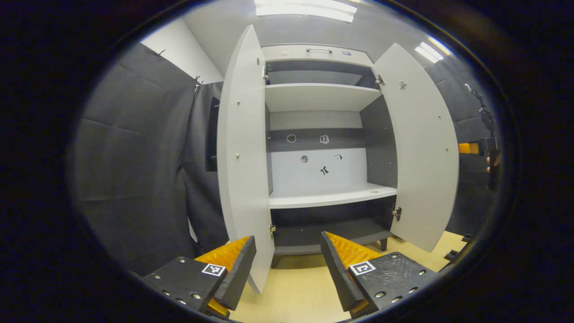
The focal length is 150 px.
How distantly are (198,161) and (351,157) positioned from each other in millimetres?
976

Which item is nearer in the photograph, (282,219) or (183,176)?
(282,219)

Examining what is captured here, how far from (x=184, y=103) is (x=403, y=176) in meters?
1.463

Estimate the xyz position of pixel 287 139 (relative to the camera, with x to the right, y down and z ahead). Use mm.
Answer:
(4, -141, 724)

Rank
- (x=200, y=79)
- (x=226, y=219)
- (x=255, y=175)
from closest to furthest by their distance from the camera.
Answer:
(x=226, y=219) → (x=255, y=175) → (x=200, y=79)

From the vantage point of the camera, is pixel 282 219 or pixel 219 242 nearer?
pixel 282 219

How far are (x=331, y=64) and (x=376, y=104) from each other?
29.2 cm

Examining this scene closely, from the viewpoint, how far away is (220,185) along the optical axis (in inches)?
6.98

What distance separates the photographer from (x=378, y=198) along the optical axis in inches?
20.96

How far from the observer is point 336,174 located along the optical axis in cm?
72.0

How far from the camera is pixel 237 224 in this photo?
7.31 inches

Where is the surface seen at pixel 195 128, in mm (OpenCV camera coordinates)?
(-695, -302, 904)

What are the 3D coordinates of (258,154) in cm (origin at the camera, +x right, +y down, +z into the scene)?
(-7.0, -2.7, 34.6)

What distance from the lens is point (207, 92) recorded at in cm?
98.0

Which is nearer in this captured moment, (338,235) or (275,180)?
(338,235)

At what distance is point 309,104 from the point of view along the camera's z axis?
64.4 centimetres

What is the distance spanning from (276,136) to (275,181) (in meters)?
0.264

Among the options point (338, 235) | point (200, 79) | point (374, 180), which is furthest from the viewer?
point (200, 79)

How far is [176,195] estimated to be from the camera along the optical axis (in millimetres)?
726

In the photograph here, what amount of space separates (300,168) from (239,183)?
53.1 cm

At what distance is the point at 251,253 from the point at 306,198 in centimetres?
38.3

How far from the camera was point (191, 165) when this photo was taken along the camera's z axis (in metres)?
0.856

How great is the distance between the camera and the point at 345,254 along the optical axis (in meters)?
0.091
